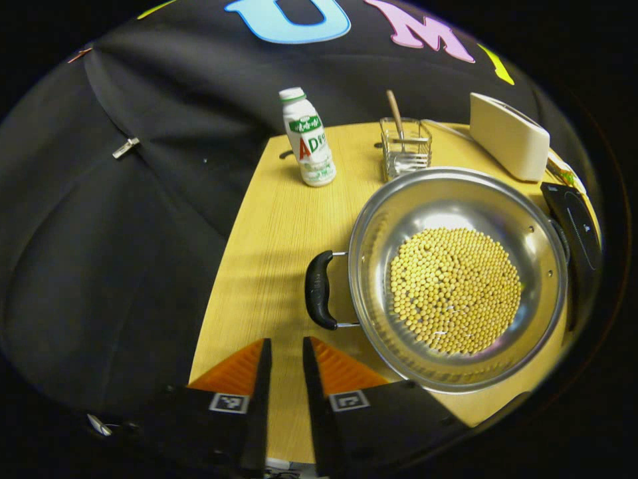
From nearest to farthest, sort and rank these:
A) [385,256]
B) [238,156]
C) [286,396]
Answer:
[286,396], [385,256], [238,156]

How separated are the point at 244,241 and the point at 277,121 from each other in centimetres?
49.1

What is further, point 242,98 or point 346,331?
point 242,98

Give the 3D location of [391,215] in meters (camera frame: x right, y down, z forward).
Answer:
(0.090, -0.033, 0.255)

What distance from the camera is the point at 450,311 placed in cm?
19.9

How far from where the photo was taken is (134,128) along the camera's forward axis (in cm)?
42.1

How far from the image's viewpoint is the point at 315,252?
0.949 ft

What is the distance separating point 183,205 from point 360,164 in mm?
545

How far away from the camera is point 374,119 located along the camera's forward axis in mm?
610

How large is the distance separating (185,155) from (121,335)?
2.159ft

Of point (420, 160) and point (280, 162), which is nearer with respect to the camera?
point (420, 160)

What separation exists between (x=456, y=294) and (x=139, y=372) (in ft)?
2.276

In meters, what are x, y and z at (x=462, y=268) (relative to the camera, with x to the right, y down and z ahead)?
(0.187, 0.040, 0.229)

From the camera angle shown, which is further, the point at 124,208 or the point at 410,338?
the point at 124,208

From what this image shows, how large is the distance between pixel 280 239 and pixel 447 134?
0.576 m

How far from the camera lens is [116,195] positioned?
0.353m

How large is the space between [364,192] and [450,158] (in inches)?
10.59

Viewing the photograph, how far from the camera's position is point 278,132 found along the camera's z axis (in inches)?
23.67

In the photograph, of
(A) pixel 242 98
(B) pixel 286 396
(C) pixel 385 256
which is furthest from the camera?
(A) pixel 242 98

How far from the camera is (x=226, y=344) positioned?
0.213 m

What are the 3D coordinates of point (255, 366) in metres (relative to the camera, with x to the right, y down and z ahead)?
(-0.034, 0.084, 0.101)

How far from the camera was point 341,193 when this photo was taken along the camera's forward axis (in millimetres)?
363

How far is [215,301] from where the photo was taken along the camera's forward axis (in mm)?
255
